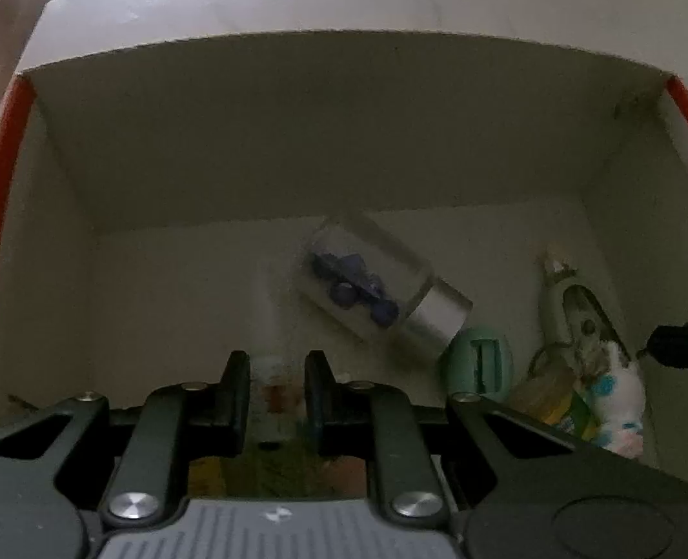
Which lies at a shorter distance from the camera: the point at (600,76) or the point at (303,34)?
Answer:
I'd say the point at (303,34).
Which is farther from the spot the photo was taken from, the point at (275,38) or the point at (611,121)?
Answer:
Probably the point at (611,121).
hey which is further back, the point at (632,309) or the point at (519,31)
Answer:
That would be the point at (519,31).
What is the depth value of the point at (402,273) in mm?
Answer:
About 223 millimeters.
